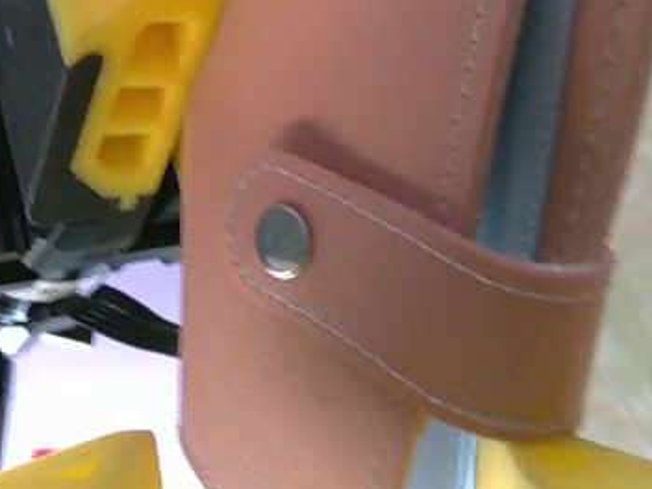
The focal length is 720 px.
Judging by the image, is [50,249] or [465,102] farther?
[50,249]

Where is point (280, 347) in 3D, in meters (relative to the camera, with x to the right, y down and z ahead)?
(-0.007, 0.015, 0.109)

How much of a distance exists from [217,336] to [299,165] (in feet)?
0.124

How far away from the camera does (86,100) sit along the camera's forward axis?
0.386ft

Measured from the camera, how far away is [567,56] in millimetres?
76

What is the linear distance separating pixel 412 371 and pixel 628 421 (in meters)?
0.244

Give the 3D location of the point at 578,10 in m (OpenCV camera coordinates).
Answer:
(0.027, -0.025, 0.075)

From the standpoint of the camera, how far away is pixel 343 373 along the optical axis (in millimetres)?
99

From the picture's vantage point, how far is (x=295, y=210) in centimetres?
9.9

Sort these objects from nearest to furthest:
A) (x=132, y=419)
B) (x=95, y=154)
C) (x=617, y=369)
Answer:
(x=95, y=154) → (x=617, y=369) → (x=132, y=419)

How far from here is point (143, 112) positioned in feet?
0.411

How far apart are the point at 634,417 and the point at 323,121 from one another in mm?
247

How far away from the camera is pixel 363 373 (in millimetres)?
95

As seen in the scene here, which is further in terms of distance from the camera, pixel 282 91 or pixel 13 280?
pixel 13 280

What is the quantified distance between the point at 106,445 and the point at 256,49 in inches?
2.38

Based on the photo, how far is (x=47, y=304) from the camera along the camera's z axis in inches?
8.14

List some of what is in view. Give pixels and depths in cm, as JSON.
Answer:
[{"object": "card holder", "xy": [410, 102], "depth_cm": 8.6}]

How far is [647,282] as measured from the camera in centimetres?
28.6
